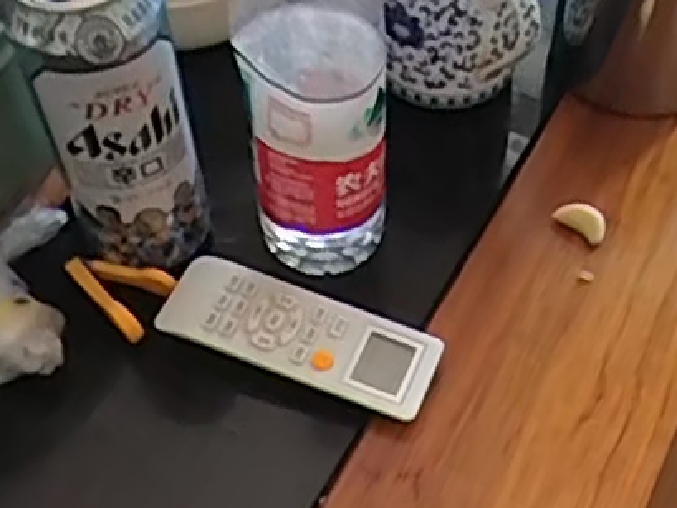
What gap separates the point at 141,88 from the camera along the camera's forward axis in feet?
1.392

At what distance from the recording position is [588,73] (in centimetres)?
61.8

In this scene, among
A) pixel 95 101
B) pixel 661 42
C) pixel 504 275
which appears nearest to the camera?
pixel 95 101

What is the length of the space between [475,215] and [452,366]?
0.692ft

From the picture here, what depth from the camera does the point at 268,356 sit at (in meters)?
0.466

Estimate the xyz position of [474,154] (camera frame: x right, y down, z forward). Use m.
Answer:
(0.086, -0.063, 0.625)

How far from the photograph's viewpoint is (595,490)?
17.24 inches

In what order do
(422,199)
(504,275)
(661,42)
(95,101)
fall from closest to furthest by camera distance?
(95,101)
(504,275)
(661,42)
(422,199)

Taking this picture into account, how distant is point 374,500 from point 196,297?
0.438 feet

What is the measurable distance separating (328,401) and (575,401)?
4.66 inches

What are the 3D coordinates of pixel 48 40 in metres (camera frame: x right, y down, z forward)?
(-0.114, -0.084, 0.399)

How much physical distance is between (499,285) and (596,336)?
58mm

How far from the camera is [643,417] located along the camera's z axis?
45.9cm

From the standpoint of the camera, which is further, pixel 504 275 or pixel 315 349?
pixel 504 275

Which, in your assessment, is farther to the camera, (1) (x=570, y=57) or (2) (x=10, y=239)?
(1) (x=570, y=57)

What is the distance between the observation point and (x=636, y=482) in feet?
1.438

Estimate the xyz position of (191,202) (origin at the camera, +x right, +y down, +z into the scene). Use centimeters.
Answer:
(-7.3, -2.5, 49.4)

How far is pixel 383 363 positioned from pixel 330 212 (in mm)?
76

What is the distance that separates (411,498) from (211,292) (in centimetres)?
14.1

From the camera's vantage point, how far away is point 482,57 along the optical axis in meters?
0.555

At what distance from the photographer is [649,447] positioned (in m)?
0.448

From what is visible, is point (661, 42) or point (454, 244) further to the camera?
point (454, 244)

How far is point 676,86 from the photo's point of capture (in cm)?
62.8
